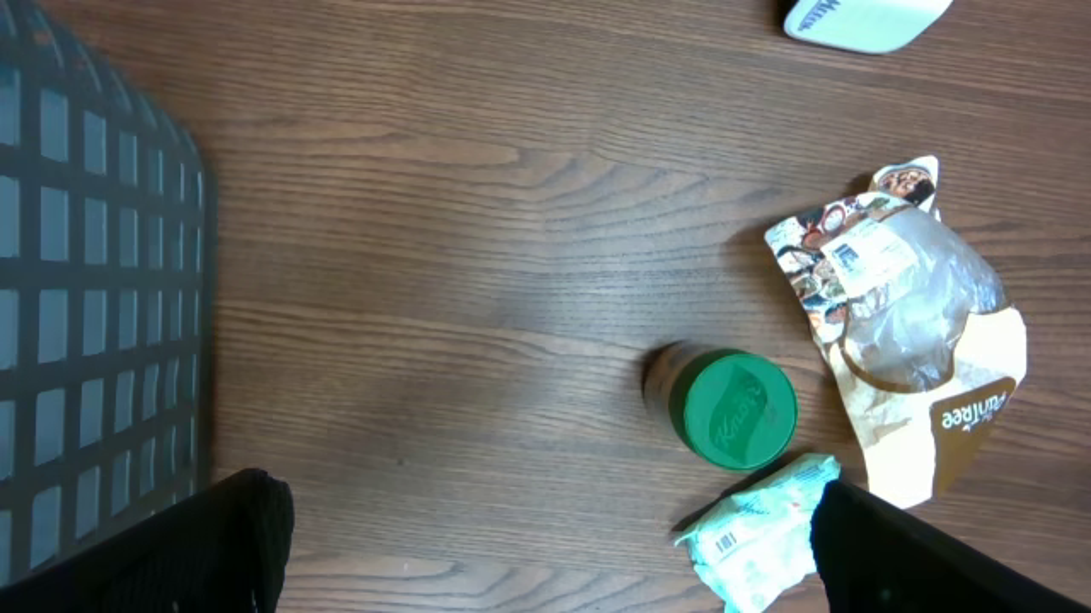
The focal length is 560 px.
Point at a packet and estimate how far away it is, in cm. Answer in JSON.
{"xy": [917, 329], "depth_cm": 35.8}
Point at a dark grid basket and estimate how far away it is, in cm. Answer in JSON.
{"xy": [108, 198], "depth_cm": 22.2}
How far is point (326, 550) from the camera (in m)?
0.367
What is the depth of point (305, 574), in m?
0.367
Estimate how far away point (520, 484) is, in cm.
37.7
